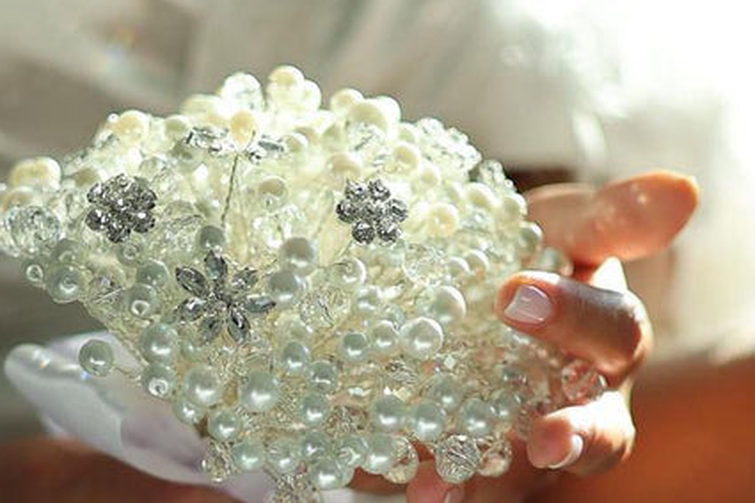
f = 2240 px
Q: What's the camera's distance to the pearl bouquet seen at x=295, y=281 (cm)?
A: 62.9 cm
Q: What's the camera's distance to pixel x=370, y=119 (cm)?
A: 65.6 cm
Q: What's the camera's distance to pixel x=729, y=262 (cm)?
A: 79.4 cm
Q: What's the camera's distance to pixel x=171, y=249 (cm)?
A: 64.3 cm
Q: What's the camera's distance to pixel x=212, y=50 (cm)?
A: 81.5 cm
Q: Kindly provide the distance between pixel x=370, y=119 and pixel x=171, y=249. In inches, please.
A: 2.8 in
